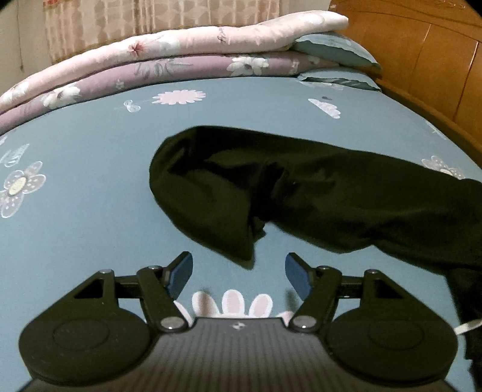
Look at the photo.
Say how much deeper the spot at pixel column 259, row 14 sits than the blue flowered bed sheet near column 75, row 226. No need to be exact. ~1460 mm
Need to know the nearer one: the spot at pixel column 334, row 214 or the spot at pixel column 323, row 347. the spot at pixel column 323, row 347
Along the viewing direction, how far away is the spot at pixel column 239, row 103? No need to be exact. ~514 mm
Need depth of the spot at pixel column 114, row 80 from the camera. No need to be exact. ~660 mm
At what distance from the camera does the spot at pixel column 155, row 251 appear? No need to be exact. ~212 mm
